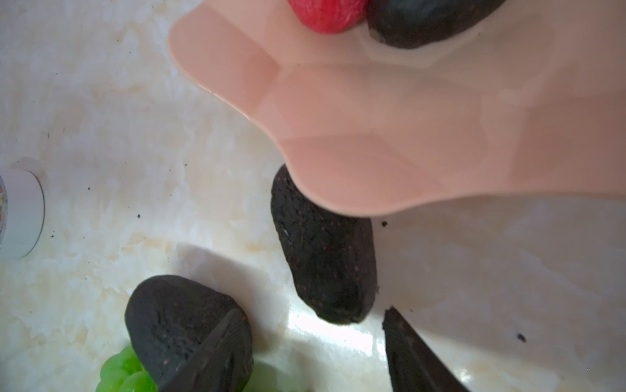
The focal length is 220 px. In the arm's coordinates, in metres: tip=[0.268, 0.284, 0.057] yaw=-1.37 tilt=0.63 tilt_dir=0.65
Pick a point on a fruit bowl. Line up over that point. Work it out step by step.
Fruit bowl: pixel (490, 112)
Where the gripper would land: (314, 311)
Error right in the picture ≈ 0.082 m
Error up in the picture ≈ 0.086 m
Picture right, in the arm's axes = (cos(yaw), sin(yaw)) = (cos(-1.37), sin(-1.37)) = (0.199, -0.980)
Picture up, in the arm's axes = (-sin(yaw), cos(yaw)) = (0.980, 0.199)
Move = error right × picture right + error up × picture up = 0.082 × (0.199, -0.980) + 0.086 × (0.980, 0.199) = (0.101, -0.063) m
Target = tip + move = (0.268, 0.284) + (0.101, -0.063) = (0.369, 0.221) m
Length of the move = √(0.101² + (-0.063)²) = 0.119 m
Already lined up (within 0.02 m)? 0.119 ≥ 0.02, so no
